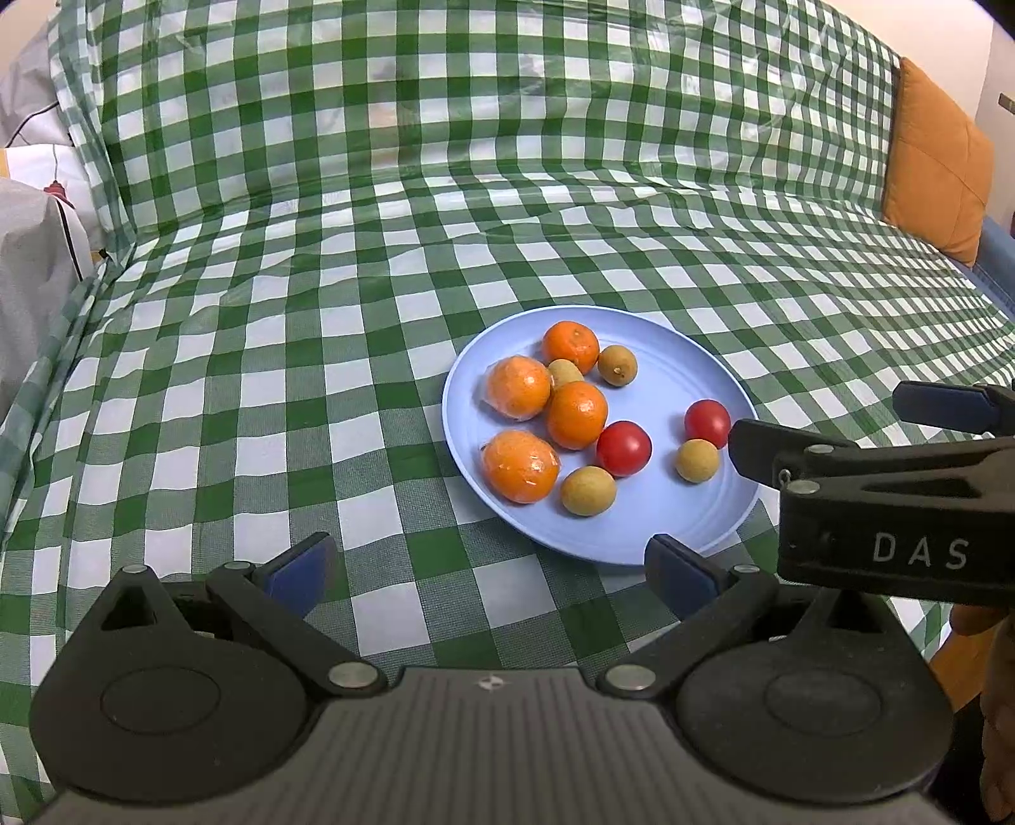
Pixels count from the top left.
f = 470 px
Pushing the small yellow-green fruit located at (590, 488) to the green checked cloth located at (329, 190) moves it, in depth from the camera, farther
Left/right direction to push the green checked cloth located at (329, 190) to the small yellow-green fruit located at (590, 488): right.
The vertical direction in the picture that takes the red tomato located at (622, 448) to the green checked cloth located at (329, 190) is up.
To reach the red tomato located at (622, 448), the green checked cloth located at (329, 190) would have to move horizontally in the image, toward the right.
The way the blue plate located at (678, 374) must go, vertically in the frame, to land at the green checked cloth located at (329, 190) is up.
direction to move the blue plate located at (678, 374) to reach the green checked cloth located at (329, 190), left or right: left
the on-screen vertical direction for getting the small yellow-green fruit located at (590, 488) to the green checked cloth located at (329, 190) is up
